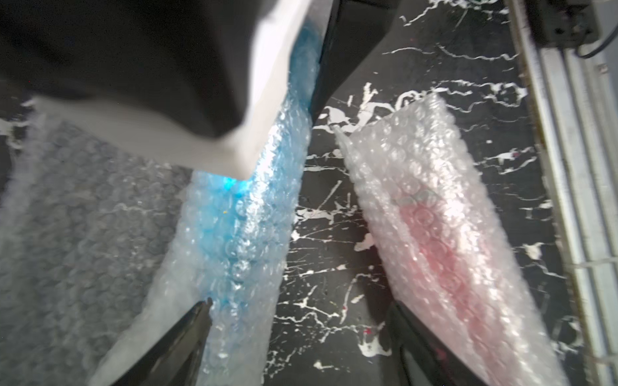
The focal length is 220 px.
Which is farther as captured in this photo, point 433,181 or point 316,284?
point 316,284

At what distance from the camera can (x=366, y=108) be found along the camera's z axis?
198mm

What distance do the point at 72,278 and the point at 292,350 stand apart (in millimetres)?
160

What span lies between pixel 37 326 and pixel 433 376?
0.753 feet

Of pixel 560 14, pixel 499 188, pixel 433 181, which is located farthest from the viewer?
pixel 560 14

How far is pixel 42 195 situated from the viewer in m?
0.147

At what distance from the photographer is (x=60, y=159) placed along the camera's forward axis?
151mm

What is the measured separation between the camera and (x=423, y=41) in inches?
8.52

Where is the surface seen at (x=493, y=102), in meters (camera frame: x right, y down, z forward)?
(0.180, -0.083, 0.223)

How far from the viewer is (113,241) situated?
6.01 inches

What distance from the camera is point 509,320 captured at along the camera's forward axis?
13.3 cm

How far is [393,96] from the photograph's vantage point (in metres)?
0.205

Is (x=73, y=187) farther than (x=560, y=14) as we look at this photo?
No

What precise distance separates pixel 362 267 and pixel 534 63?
268mm

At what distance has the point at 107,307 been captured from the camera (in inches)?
5.83

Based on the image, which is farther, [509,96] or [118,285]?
[509,96]

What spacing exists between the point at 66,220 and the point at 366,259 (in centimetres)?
22.1

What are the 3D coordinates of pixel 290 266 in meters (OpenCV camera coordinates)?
(-0.015, 0.053, 0.173)

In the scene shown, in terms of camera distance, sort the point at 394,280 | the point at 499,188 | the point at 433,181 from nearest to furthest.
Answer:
1. the point at 433,181
2. the point at 394,280
3. the point at 499,188

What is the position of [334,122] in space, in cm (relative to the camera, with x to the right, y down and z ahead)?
(2.1, -5.7, 19.1)

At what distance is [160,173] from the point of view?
162 millimetres

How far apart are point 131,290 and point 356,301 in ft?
0.540

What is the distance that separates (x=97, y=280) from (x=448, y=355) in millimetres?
205
